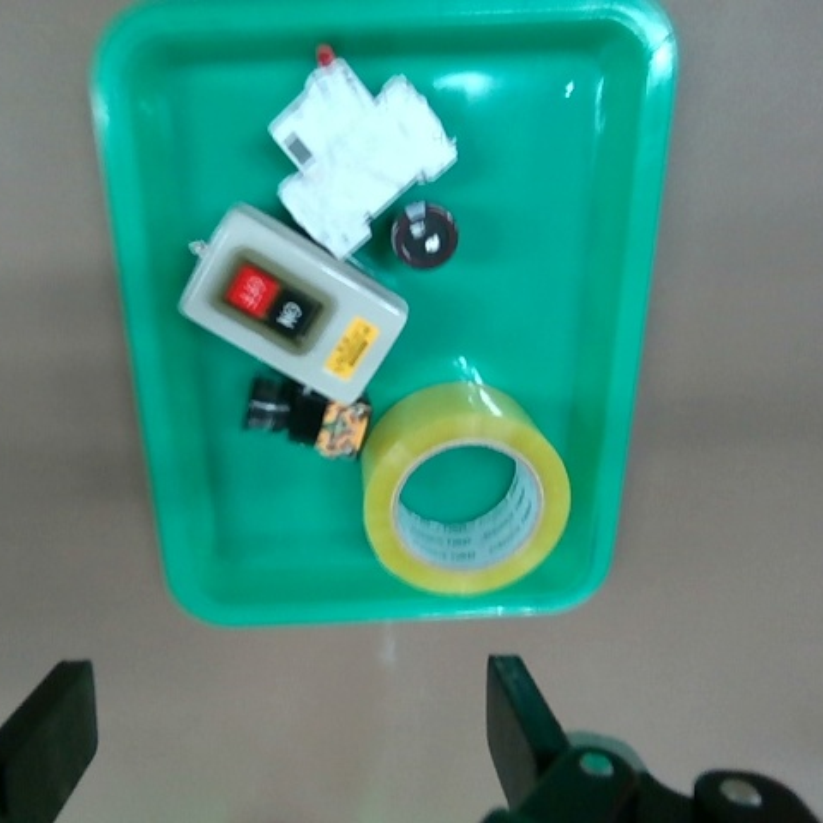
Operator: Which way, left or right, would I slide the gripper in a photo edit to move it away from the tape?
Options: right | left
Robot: left
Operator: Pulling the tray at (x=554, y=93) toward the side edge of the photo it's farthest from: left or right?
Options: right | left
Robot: left
